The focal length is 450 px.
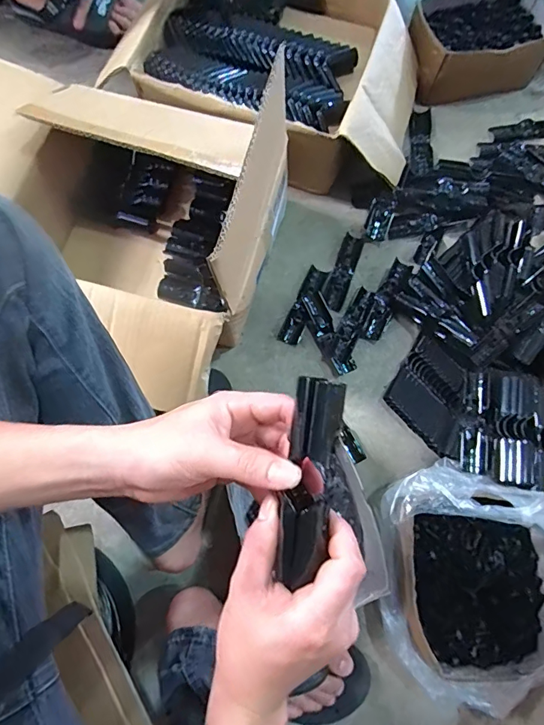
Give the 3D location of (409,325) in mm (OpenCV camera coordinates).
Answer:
(206, -55, 673)

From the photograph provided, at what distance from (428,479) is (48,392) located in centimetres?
40.9

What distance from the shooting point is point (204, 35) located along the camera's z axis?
26.85 inches

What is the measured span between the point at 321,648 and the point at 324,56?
0.749 metres

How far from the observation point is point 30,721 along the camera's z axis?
0.335 meters

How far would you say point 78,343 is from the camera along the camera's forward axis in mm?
378

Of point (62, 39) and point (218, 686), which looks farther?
point (62, 39)

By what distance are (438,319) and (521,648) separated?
1.340 ft

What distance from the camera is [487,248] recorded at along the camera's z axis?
2.143 feet

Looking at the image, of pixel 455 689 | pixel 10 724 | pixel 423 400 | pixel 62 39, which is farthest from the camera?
pixel 62 39

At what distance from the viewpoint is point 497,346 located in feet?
1.979

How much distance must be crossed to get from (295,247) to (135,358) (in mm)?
317

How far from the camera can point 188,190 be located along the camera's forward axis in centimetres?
70.9

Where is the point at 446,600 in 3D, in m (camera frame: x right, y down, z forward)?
(0.207, 0.282, 0.533)

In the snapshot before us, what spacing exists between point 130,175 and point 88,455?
0.544 metres

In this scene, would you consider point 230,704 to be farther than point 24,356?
No

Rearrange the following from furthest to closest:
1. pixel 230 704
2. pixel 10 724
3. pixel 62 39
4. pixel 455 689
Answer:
pixel 62 39 → pixel 455 689 → pixel 10 724 → pixel 230 704

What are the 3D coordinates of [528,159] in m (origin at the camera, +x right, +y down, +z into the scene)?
(0.413, -0.328, 0.725)

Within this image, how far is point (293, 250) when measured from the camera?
2.353 feet

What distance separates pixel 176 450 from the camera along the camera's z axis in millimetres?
285

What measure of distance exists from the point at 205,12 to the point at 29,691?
86.4 cm

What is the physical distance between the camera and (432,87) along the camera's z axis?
0.739 meters

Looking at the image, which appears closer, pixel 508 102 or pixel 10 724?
pixel 10 724
